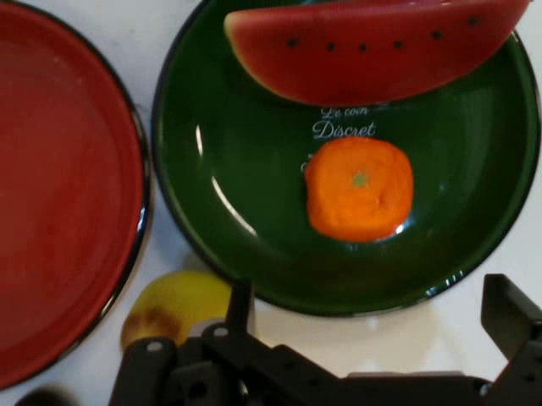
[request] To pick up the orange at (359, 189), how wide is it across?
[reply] About 0.058 m.
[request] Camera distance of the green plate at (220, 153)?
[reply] About 0.332 m.
